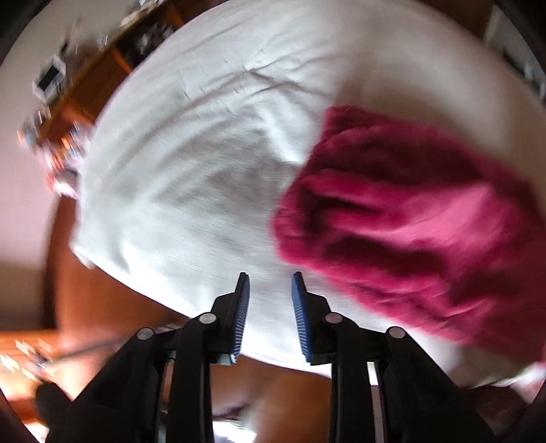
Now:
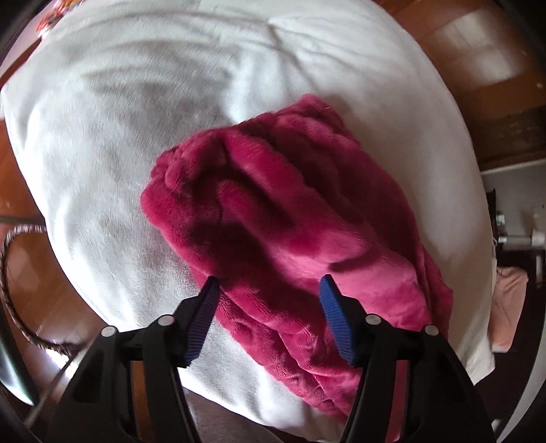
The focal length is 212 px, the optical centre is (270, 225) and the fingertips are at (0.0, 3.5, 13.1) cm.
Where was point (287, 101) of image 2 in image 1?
[316, 121]
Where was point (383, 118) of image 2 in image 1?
[385, 76]
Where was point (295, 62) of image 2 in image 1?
[295, 87]
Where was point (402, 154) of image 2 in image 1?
[418, 93]
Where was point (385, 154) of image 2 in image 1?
[408, 104]
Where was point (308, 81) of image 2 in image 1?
[316, 94]
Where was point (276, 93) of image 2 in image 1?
[304, 120]
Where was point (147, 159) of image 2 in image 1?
[255, 228]
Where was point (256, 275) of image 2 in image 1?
[379, 259]
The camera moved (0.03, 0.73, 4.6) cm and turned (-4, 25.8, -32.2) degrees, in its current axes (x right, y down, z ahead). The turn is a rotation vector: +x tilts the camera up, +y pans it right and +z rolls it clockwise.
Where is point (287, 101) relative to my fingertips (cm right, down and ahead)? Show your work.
Match in image 1: (316, 121)
Lens distortion: too large to triangulate
Depth ≈ 19.7 cm
Right of the camera ≈ 1.7 cm
Down from the camera ≈ -13.2 cm
Offset = (right, down, depth) - fingertips = (1.7, -13.2, 19.7) - (0.0, 3.5, 13.1) = (1.7, -16.7, 6.6) cm
Between the fingers? no
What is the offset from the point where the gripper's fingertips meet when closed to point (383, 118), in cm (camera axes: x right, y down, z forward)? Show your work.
Match in image 1: (385, 76)
Lens distortion: too large to triangulate
Depth ≈ 23.6 cm
Right of the camera ≈ 15.6 cm
Down from the camera ≈ -14.9 cm
Offset = (right, down, depth) - fingertips = (15.6, -14.9, 23.6) - (0.0, 3.5, 13.1) = (15.6, -18.4, 10.5) cm
Between the fingers? no
